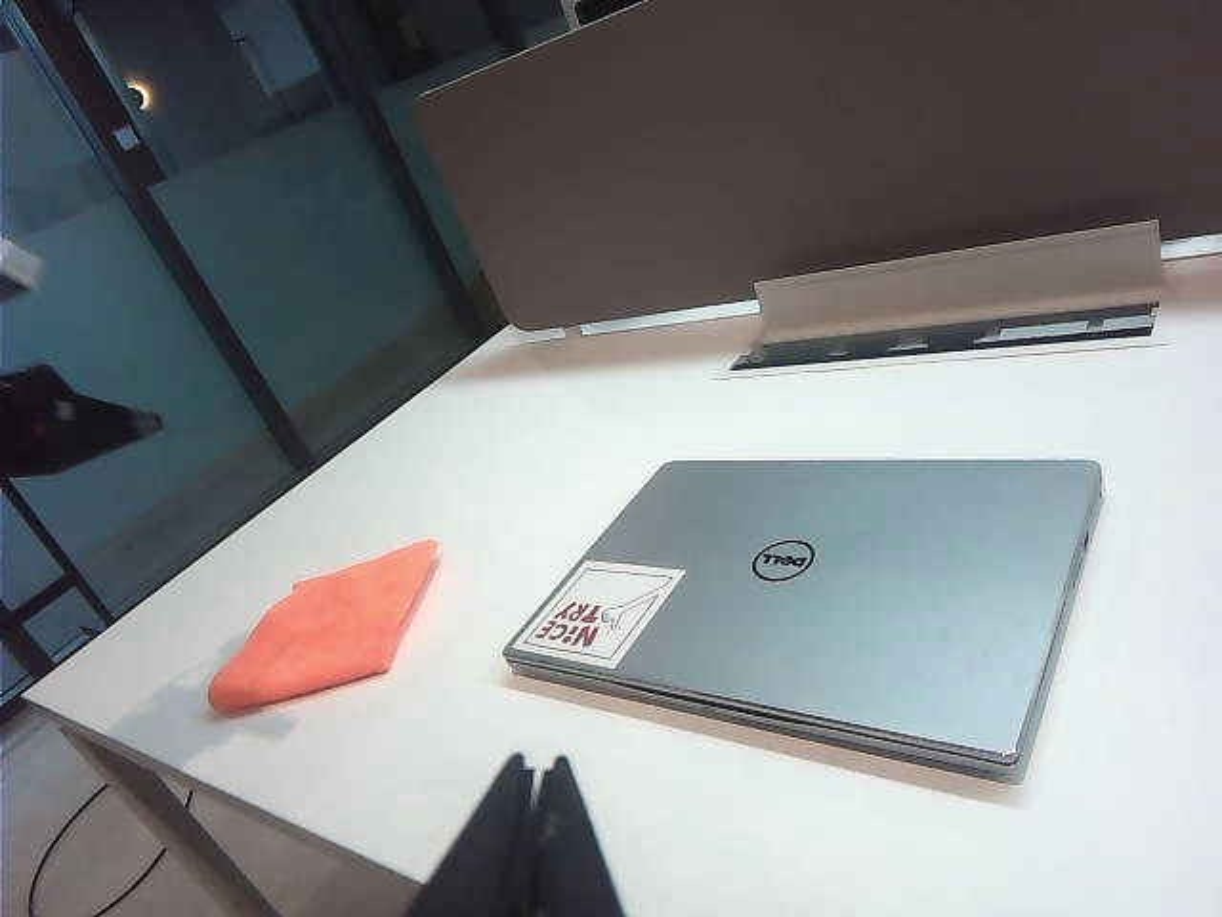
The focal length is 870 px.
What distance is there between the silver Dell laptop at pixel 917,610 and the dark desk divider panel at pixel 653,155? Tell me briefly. Estimated: 63.0 cm.
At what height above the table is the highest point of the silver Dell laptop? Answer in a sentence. It reaches 2.1 cm.
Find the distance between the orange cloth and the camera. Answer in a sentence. I'd estimate 70.0 cm.
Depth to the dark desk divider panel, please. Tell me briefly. Estimated at 93.5 cm.
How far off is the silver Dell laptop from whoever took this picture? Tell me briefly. Looks like 46.9 cm.
